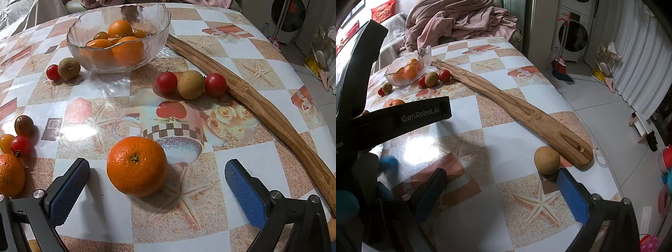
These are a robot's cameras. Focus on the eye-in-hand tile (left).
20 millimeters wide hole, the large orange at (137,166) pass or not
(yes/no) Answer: no
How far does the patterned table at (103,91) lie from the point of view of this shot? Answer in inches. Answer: The depth is 6.2 inches.
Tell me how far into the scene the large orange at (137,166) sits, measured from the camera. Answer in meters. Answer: It's 0.083 meters away.
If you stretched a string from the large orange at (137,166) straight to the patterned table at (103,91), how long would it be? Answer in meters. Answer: The distance is about 0.100 meters.
